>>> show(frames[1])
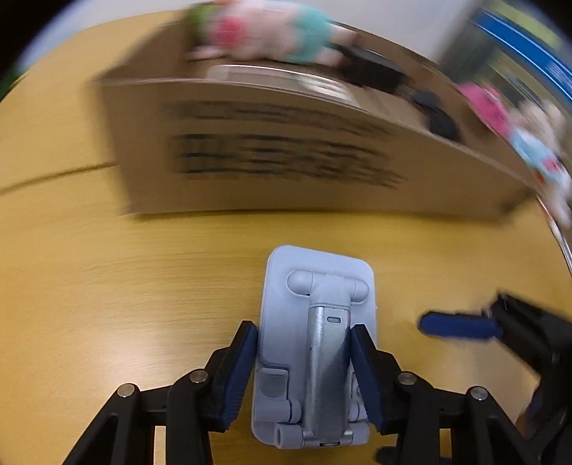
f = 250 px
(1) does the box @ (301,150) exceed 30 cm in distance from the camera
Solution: no
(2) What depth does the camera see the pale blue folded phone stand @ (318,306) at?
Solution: roughly 10.3 cm
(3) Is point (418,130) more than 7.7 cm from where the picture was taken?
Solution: yes
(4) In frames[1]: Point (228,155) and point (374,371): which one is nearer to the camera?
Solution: point (374,371)
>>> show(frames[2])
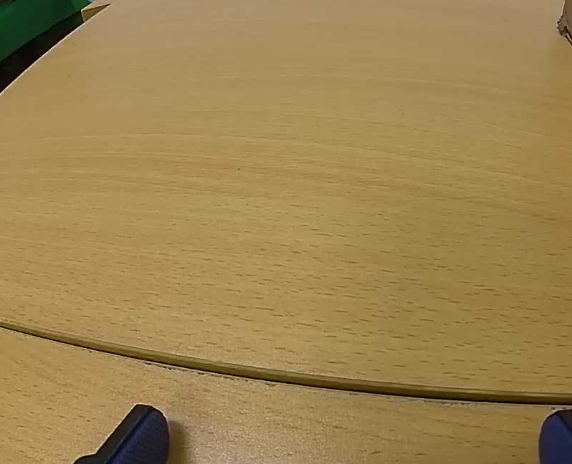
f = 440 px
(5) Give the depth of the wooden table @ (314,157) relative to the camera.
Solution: roughly 17.7 cm
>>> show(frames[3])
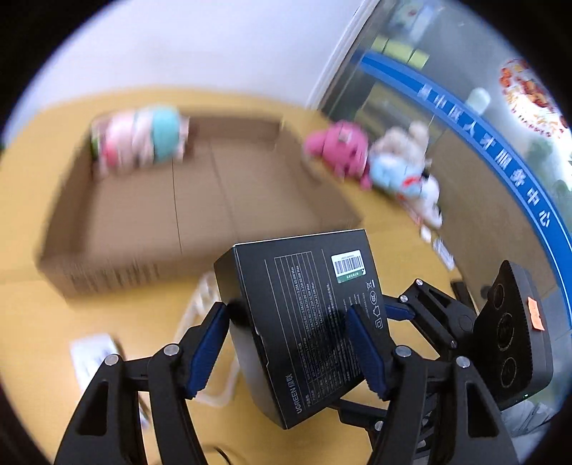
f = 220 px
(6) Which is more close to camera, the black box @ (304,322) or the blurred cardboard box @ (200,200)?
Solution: the black box
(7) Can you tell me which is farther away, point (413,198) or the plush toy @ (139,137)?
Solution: point (413,198)
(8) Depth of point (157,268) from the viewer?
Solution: roughly 18.1 cm
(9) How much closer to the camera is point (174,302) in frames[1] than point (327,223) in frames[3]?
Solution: 27.9 cm
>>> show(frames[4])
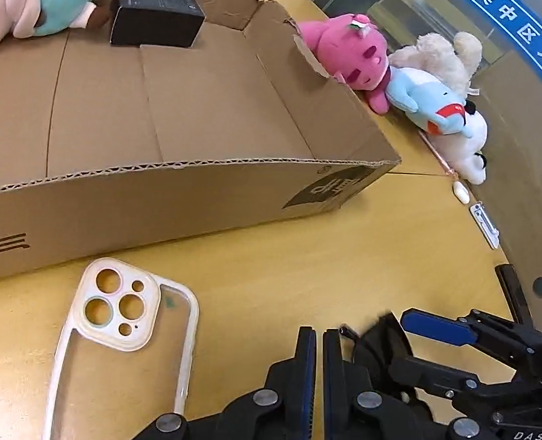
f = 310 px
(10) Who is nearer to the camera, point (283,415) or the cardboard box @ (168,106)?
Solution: point (283,415)
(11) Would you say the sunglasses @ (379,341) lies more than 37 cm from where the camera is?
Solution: no
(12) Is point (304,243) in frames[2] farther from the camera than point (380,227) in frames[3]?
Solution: no
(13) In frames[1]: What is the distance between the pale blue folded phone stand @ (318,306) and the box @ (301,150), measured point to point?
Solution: roughly 7.3 cm
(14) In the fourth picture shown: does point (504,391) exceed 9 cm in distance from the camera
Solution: yes
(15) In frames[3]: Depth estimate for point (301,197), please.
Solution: roughly 43.8 cm
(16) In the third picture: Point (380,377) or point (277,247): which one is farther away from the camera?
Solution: point (277,247)
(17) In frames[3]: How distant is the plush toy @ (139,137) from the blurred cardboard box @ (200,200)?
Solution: roughly 15.4 cm
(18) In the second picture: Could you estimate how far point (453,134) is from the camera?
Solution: roughly 18.0 cm
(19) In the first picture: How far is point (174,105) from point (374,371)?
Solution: roughly 11.9 cm
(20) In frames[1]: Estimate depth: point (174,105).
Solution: roughly 8.2 cm
